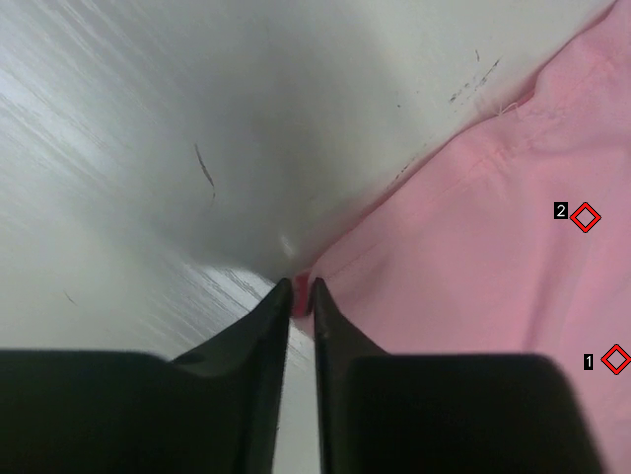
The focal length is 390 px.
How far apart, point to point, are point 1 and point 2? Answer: Approximately 5.0 inches
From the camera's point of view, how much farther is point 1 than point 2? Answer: Approximately 2.8 inches
